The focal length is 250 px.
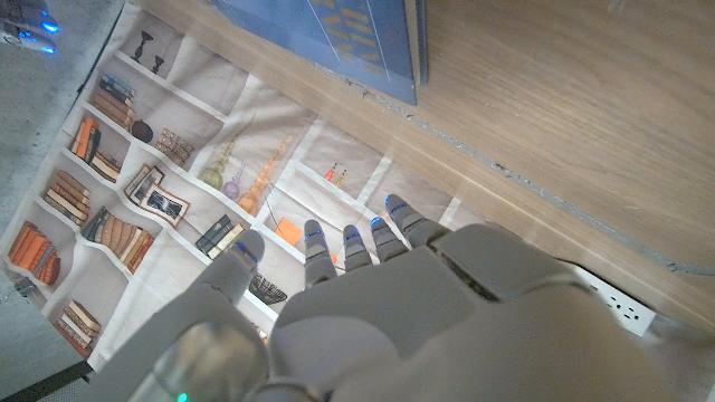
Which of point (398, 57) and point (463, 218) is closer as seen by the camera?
point (398, 57)

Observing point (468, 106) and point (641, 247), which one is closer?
point (468, 106)

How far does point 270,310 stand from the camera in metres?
0.571

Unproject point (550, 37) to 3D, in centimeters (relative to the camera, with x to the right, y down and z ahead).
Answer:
(9.2, -7.2, 11.6)

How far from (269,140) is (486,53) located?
1.726 feet

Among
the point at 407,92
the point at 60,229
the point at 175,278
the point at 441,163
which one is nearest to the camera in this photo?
the point at 407,92

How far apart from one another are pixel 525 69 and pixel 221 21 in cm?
43.2

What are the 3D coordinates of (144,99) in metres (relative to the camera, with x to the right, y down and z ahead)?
(-0.566, -0.268, 0.682)

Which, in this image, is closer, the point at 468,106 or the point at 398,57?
the point at 398,57

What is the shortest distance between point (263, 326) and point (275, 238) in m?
0.187

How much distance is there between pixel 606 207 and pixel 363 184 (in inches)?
15.42

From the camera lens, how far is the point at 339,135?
1.869 feet

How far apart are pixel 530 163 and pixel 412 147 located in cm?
18.6

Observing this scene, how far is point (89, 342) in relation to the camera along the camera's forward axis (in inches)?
26.23

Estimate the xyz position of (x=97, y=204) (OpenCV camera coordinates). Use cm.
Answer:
(-70.8, -0.4, 69.6)

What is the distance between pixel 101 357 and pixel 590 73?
103.3 centimetres

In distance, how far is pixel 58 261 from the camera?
2.319 feet

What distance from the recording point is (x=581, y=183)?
0.212m

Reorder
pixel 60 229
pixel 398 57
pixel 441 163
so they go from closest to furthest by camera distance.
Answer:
pixel 398 57, pixel 441 163, pixel 60 229

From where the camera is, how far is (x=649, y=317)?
0.414 meters

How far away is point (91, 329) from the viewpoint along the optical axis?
668mm

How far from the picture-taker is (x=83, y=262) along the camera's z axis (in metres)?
0.694

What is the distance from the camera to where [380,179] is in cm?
55.3
